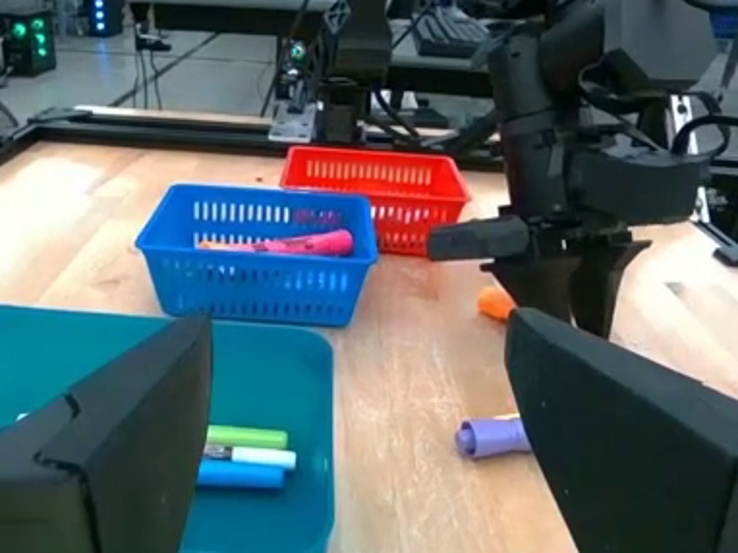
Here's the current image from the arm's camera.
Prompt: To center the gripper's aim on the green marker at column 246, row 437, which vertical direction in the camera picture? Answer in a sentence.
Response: The answer is down.

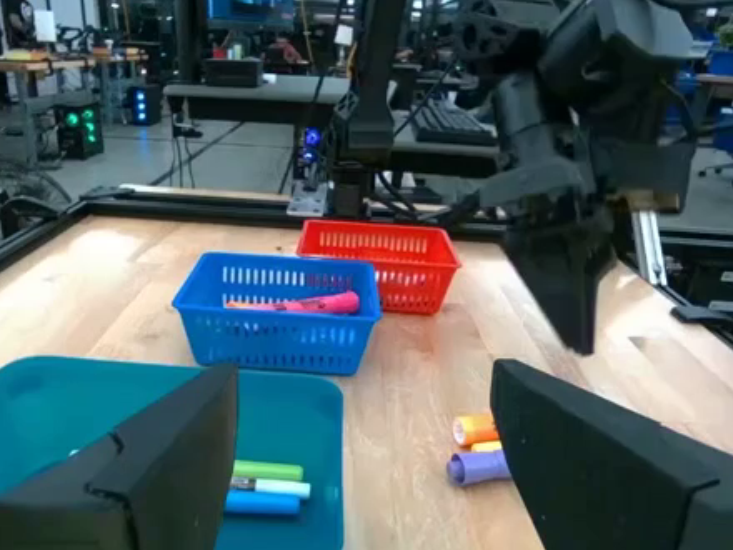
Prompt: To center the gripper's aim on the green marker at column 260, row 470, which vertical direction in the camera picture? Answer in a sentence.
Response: The answer is down.

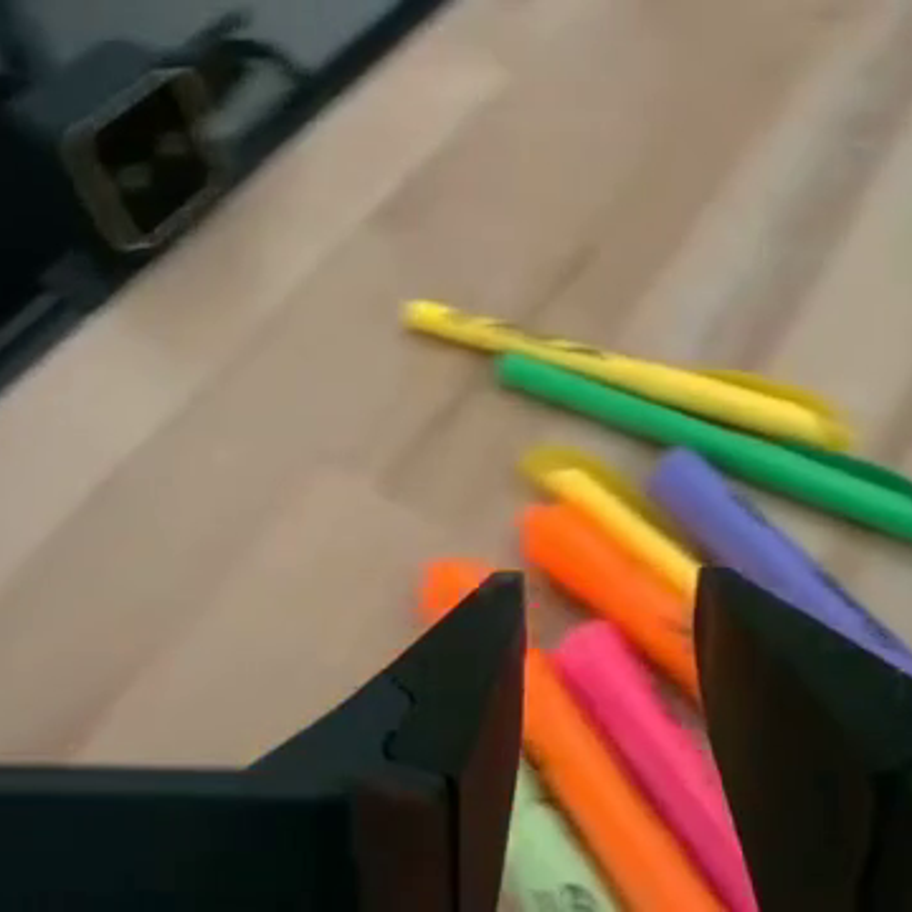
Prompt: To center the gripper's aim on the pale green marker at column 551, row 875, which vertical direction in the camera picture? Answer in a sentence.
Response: The answer is down.

